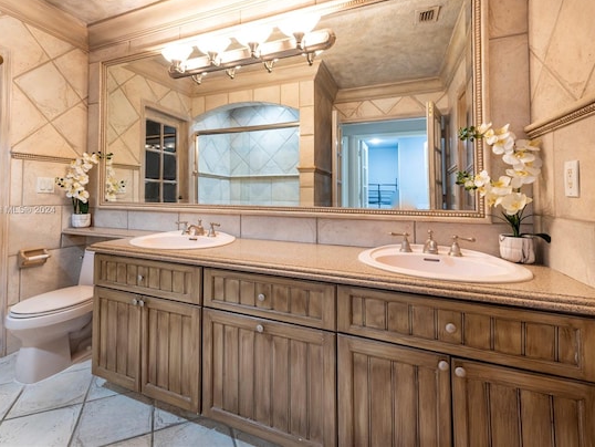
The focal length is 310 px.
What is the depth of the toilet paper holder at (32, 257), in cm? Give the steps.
Edges: (17, 259), (50, 256)
Physical size ≈ 24.0 cm
Size in pixels = sqrt((50 - 17)^2 + (259 - 256)^2) = 33 px
Distance = focal length * physical size / size in pixels = 310 * 24.0 / 33 = 225.5 cm
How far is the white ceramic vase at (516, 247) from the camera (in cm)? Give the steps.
Edges: (498, 249), (535, 249)
Physical size ≈ 15.1 cm
Size in pixels = 535 - 498 = 37 px
Distance = focal length * physical size / size in pixels = 310 * 15.1 / 37 = 126.5 cm
